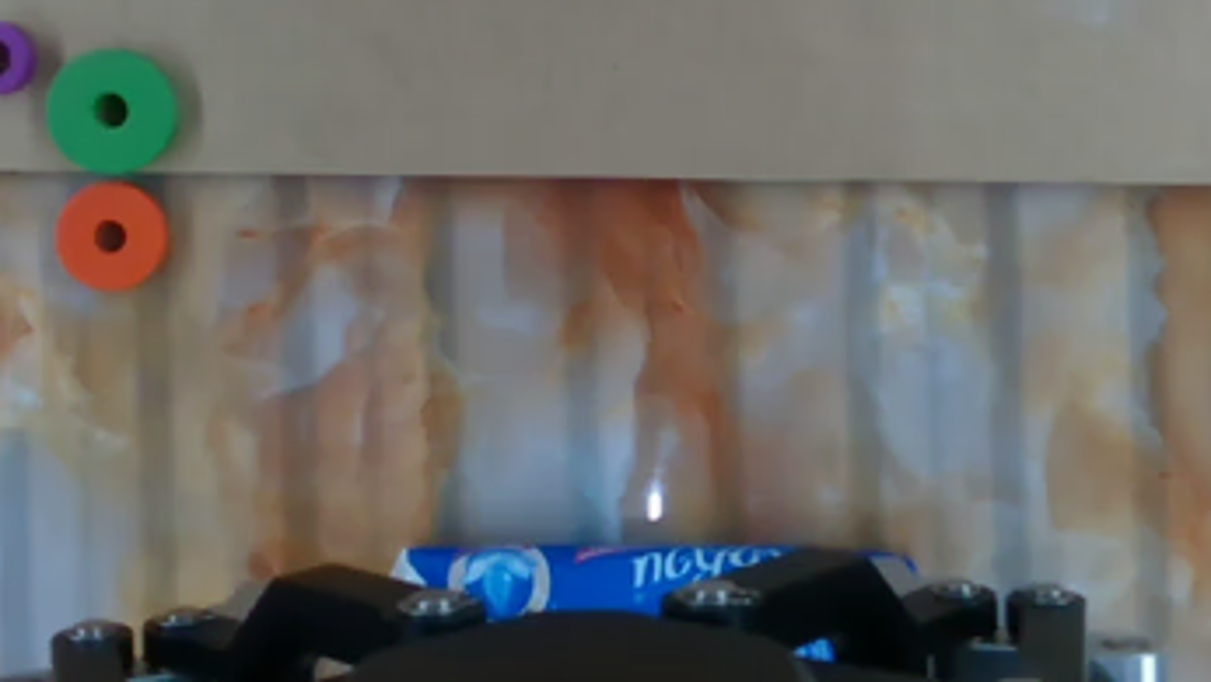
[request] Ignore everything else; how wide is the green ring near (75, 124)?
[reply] I'd estimate 34 millimetres.
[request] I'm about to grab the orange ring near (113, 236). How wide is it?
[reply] That'd be about 30 millimetres.
